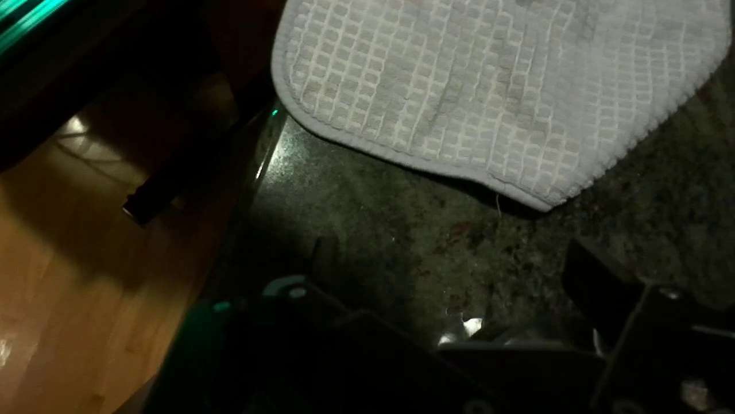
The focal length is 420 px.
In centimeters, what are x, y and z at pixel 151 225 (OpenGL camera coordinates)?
(-60.6, -4.6, -116.9)

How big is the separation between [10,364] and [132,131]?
0.670 meters

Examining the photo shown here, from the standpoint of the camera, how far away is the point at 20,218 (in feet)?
3.639

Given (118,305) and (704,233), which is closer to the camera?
(704,233)

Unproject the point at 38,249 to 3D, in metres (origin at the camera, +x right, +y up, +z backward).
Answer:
(-0.872, -0.107, -1.109)

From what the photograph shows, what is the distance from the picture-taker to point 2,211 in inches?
43.41

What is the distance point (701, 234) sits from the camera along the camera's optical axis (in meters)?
0.394

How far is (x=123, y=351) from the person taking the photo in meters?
1.126

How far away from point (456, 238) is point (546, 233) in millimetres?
82

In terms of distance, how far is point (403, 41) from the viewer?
35.0 cm

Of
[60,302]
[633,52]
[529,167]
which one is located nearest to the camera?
[529,167]

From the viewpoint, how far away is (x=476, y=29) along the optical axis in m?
0.363

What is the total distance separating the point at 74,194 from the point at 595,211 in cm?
126.5

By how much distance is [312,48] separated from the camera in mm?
336

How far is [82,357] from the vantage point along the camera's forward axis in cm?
110.7

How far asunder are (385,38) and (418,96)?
5.5 centimetres

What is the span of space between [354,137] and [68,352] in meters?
1.174

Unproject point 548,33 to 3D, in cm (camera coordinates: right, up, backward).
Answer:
(15.6, 15.4, -37.1)

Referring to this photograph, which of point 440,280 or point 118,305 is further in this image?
point 118,305

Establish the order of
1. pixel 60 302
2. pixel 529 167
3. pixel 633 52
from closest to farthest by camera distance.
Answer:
pixel 529 167
pixel 633 52
pixel 60 302

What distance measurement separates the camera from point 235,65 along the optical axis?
1.205 m

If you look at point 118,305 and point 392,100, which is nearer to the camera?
point 392,100

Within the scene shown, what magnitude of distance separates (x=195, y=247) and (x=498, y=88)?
1.043 metres
